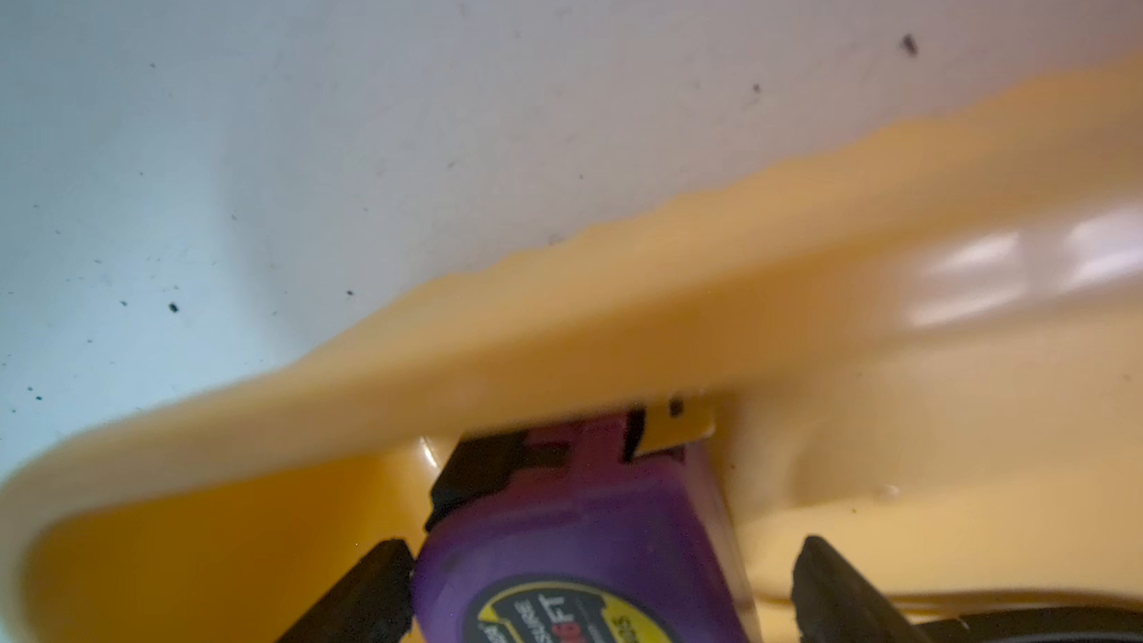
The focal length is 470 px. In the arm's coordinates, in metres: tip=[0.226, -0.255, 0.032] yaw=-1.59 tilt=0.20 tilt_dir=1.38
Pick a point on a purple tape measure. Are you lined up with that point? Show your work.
Purple tape measure: at (580, 579)
Spot straight below the gripper: (604, 560)
Offset right in the picture ≈ 0.000 m
Offset up in the picture ≈ 0.014 m (measured in the arm's xy plane; from this camera angle, the point appears below the landing spot)
Picture right, in the arm's axes = (cos(yaw), sin(yaw)) = (cos(-1.59), sin(-1.59)) = (-0.019, -1.000)
Picture up, in the arm's axes = (-sin(yaw), cos(yaw)) = (1.000, -0.019)
Move = offset right × picture right + offset up × picture up = 0.000 × (-0.019, -1.000) + 0.014 × (1.000, -0.019) = (0.014, 0.000) m
New position = tip + move = (0.226, -0.255) + (0.014, 0.000) = (0.240, -0.255) m
Length of the move = √(0.014² + 0.000²) = 0.014 m
Lined up (within 0.02 m)? 0.014 < 0.02, so yes
